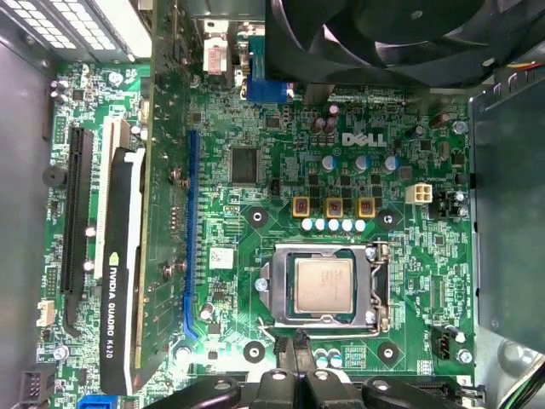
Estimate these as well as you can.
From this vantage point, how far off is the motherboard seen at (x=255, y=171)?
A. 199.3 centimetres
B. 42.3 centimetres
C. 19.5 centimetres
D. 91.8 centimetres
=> C
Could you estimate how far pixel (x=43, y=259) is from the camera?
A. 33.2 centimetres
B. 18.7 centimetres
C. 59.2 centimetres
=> B
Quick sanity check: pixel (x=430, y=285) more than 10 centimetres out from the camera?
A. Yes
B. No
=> A
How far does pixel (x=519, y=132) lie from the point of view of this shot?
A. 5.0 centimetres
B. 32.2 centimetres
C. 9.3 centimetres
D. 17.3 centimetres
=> D
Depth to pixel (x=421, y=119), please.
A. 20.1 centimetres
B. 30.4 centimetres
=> A
